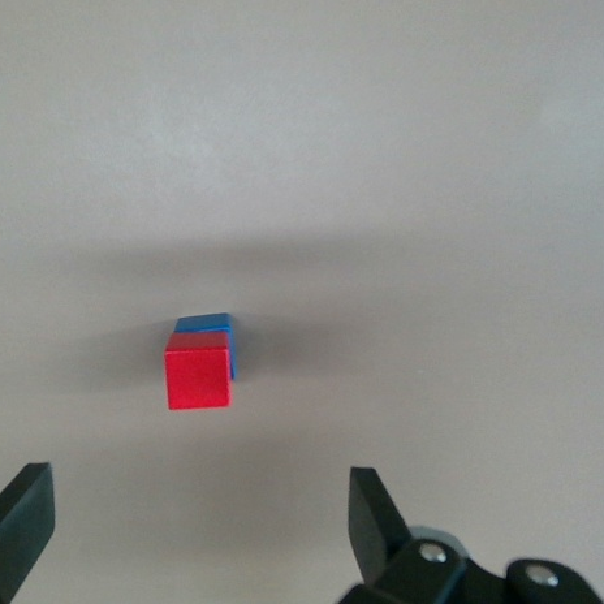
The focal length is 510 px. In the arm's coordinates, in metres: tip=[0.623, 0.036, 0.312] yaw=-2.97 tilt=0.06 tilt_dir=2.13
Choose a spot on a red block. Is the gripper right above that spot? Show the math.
Red block: pixel (197, 357)
Where the gripper would land: (216, 300)
Offset right in the image: about -0.014 m
Offset up in the image: about -0.024 m
Image right, in the arm's axes = (cos(yaw), sin(yaw)) = (cos(-2.97), sin(-2.97)) = (-0.985, -0.171)
Image up, in the arm's axes = (-sin(yaw), cos(yaw)) = (0.171, -0.985)
Move = offset right * image right + offset up * image up = -0.014 * (-0.985, -0.171) + (-0.024) * (0.171, -0.985) = (0.010, 0.026) m
New position = tip + move = (0.623, 0.036) + (0.010, 0.026) = (0.633, 0.062) m
Distance to move = sqrt(0.010^2 + 0.026^2) = 0.028 m
Lined up (within 0.02 m)? 0.028 >= 0.02, so no
